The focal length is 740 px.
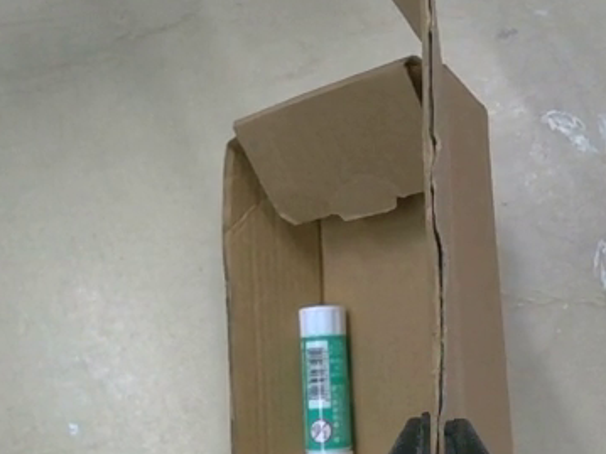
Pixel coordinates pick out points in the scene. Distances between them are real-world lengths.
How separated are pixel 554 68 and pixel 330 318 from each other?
181 millimetres

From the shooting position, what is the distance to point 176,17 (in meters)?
0.432

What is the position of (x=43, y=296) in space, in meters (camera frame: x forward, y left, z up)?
(0.387, 0.124, -0.035)

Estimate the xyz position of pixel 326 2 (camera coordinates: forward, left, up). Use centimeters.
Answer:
(41.6, -1.5, 12.2)

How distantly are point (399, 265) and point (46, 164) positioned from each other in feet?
0.675

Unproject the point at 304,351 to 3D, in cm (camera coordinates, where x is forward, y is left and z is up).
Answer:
(31.2, -0.2, -5.3)

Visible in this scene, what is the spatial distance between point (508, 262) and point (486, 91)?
0.094 metres

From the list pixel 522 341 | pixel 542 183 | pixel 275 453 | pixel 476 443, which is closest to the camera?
pixel 476 443

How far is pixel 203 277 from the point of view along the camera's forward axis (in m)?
0.372

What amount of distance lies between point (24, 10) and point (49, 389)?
0.217m

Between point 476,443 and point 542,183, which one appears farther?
point 542,183

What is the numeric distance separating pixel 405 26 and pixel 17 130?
212mm

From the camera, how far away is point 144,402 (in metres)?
0.355

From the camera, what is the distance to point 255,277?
12.44 inches

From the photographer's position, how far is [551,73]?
37.2 centimetres

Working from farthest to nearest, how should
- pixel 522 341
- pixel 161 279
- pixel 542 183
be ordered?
1. pixel 161 279
2. pixel 542 183
3. pixel 522 341

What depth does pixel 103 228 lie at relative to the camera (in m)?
0.393

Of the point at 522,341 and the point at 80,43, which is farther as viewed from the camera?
the point at 80,43

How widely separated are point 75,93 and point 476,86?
21.4 cm

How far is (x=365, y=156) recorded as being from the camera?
0.284 metres

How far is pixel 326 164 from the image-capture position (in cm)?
29.5

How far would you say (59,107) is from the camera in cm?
42.6

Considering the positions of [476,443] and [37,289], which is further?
[37,289]
